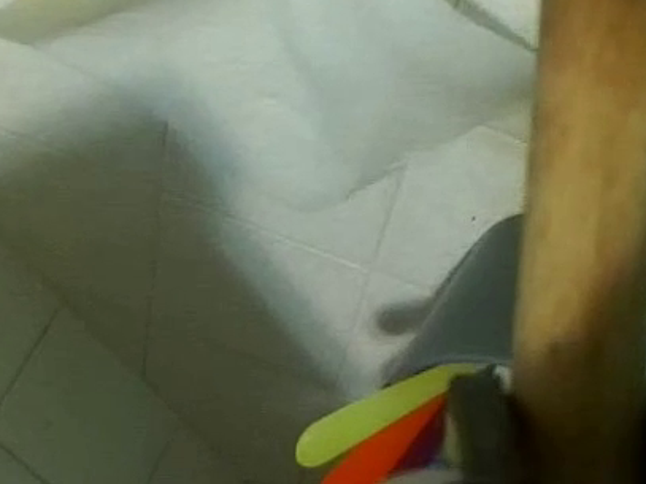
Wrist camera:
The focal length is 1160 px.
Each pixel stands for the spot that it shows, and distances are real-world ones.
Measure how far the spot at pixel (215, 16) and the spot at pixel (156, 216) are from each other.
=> about 5.3 inches
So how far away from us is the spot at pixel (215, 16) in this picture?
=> about 18.3 inches
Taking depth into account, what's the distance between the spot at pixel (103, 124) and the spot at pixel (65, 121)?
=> about 0.8 inches
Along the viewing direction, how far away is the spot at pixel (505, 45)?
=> about 17.0 inches
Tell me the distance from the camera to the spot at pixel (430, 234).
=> about 20.4 inches
